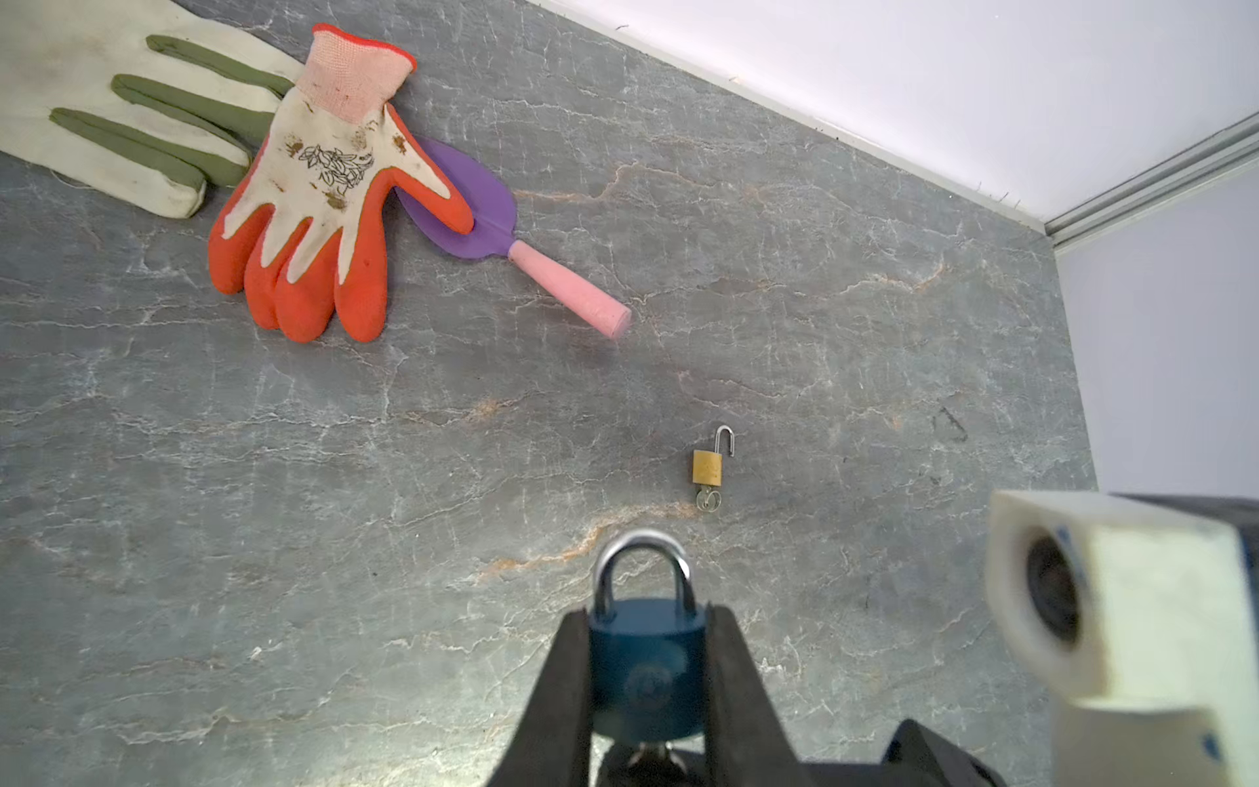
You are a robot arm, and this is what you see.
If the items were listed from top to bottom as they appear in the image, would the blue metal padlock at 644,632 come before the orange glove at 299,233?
no

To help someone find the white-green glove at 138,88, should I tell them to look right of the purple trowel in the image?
no

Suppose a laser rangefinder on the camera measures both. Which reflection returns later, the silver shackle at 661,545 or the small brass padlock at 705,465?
the small brass padlock

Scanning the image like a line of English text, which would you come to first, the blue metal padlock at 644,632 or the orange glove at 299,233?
the orange glove

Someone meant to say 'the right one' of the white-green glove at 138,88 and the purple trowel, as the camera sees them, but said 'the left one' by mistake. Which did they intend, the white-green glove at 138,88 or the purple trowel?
the purple trowel

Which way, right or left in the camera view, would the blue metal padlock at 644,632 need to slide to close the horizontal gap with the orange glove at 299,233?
left

